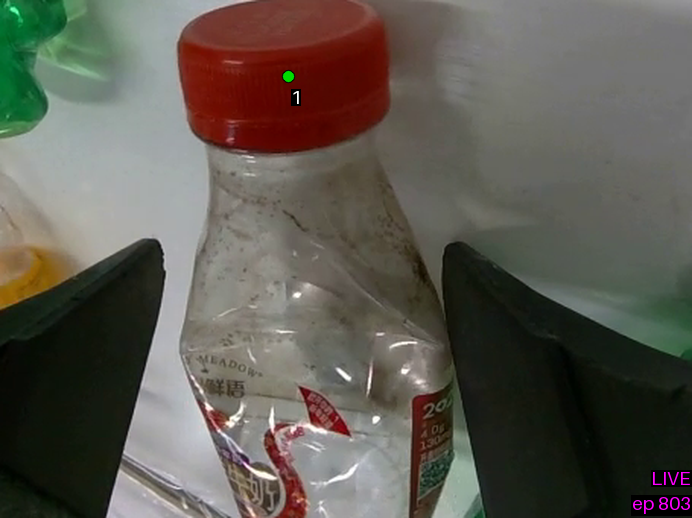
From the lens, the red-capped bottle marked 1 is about 99mm away.
